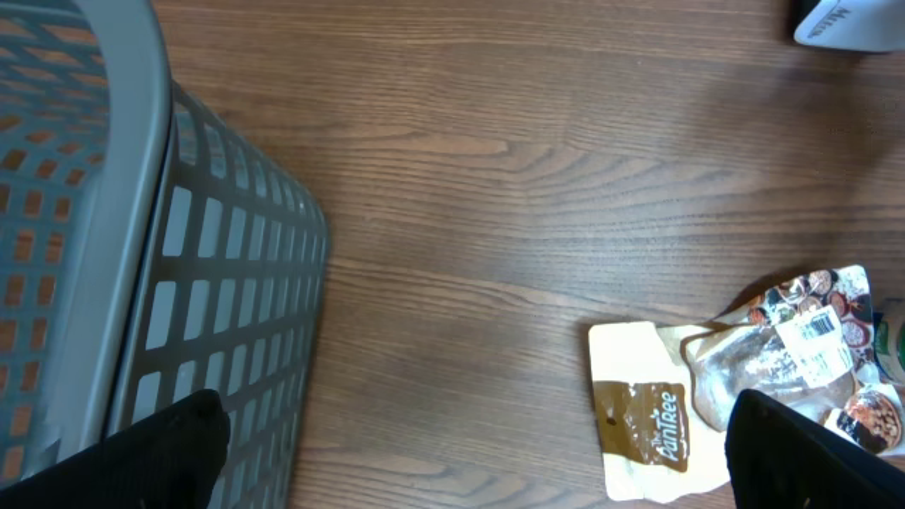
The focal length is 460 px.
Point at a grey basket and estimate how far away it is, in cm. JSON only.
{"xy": [193, 245], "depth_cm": 18.5}
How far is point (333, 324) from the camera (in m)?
0.412
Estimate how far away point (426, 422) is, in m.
0.399
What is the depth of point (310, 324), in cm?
37.4
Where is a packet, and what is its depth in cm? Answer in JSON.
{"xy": [786, 347], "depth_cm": 33.3}
